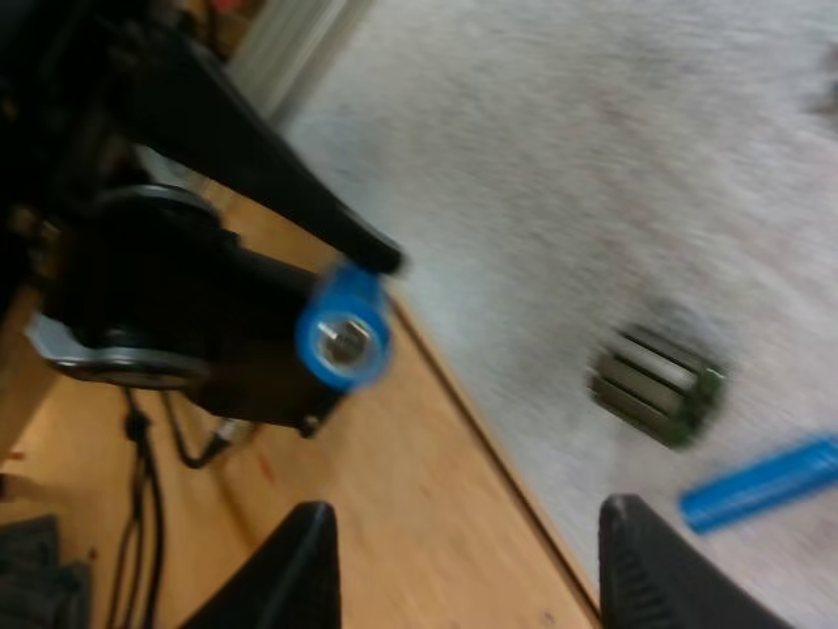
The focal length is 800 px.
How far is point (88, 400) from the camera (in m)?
0.688
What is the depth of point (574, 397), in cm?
38.3
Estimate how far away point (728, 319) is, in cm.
34.3
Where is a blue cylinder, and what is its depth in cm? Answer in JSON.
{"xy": [783, 477], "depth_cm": 30.1}
